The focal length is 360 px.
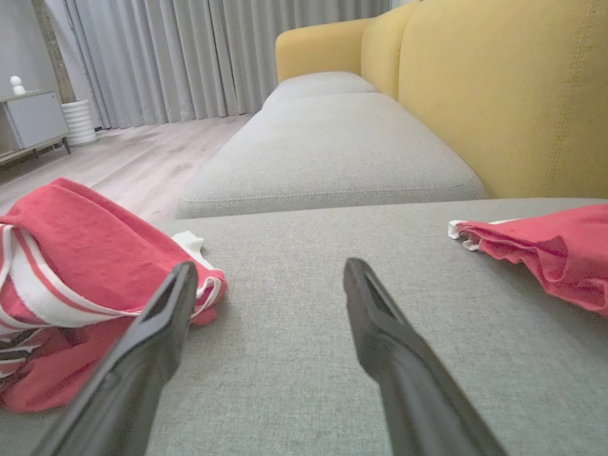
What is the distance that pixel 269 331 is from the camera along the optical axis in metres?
0.246

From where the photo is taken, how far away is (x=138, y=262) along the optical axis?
0.230m

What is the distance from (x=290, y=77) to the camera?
2.782 metres

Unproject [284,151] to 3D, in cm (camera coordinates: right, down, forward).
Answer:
(-4.0, -15.6, 74.7)

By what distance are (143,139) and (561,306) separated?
327.1 centimetres

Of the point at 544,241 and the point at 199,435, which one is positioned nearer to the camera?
the point at 199,435

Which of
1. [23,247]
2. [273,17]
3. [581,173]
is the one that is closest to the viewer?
[23,247]

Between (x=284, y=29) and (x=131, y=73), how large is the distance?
61.37 inches

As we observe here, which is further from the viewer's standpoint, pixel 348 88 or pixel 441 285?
pixel 348 88

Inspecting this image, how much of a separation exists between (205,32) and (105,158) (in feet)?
5.454

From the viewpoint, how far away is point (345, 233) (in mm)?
377

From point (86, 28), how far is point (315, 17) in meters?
2.185

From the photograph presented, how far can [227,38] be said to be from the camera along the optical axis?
11.081ft

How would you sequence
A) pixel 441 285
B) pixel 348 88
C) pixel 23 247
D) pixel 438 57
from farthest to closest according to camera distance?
pixel 348 88, pixel 438 57, pixel 441 285, pixel 23 247

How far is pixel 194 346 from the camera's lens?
236 mm

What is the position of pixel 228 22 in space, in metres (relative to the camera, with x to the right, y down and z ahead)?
(-0.691, -1.883, 3.327)

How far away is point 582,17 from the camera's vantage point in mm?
493

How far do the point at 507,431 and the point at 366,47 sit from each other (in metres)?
2.462

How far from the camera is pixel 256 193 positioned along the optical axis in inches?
24.81

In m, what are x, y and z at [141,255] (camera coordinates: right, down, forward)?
(-0.111, 0.018, 0.237)

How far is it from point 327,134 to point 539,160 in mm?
408

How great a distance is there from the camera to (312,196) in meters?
0.615

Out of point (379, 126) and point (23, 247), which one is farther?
point (379, 126)
